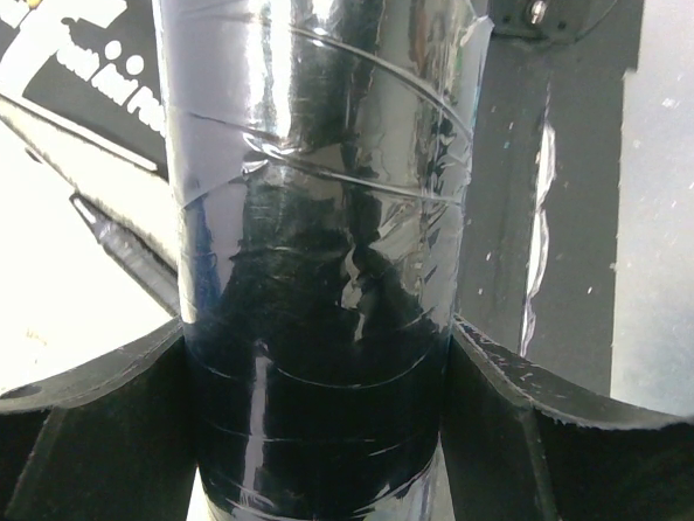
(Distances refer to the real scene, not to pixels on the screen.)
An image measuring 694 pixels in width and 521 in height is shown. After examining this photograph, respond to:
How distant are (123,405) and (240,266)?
3.3 cm

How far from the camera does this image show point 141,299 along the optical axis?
1.047 ft

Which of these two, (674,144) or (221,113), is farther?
(674,144)

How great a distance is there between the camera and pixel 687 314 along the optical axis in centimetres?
28.7

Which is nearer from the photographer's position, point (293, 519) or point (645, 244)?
point (293, 519)

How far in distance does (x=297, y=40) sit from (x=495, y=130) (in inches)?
11.34

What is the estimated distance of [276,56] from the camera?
70 millimetres

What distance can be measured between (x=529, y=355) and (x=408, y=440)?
212 millimetres

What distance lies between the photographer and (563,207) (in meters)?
0.31

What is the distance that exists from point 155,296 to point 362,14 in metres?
0.27

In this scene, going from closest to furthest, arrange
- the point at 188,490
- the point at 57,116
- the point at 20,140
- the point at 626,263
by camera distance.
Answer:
1. the point at 188,490
2. the point at 626,263
3. the point at 57,116
4. the point at 20,140

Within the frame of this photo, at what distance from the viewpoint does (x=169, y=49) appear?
7.7 centimetres

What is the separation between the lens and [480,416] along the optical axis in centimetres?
9.3

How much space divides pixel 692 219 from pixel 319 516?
0.32 meters

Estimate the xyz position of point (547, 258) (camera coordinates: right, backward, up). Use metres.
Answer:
(0.132, -0.302, 0.001)

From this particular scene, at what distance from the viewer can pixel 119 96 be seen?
0.32 metres

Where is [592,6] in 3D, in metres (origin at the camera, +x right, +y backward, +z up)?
(0.185, -0.340, 0.191)

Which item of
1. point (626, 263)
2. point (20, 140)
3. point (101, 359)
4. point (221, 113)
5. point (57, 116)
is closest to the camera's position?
point (221, 113)

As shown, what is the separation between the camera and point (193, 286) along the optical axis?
0.297 feet

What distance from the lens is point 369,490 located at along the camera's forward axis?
0.10 meters

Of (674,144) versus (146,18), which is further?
(146,18)

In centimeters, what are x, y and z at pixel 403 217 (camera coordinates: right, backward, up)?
(1.0, -8.2, 0.8)

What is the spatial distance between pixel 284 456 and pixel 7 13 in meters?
0.42
